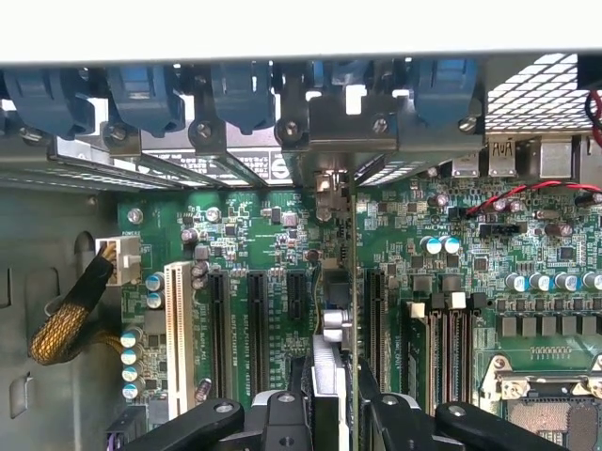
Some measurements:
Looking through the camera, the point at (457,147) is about 8.7 cm away.
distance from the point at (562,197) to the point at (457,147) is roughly 14.8 cm
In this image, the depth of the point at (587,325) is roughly 19.0 cm.
